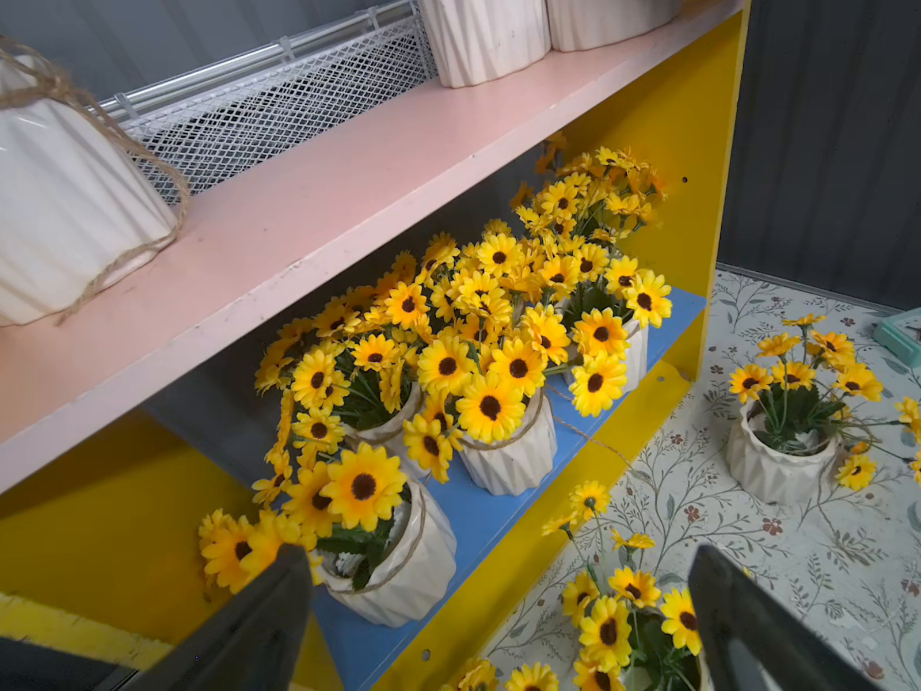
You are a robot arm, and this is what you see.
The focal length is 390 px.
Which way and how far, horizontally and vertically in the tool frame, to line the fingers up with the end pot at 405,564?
It's 6 centimeters left and 15 centimeters down in the gripper's frame.
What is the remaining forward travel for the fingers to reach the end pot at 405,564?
Around 11 centimeters to go.
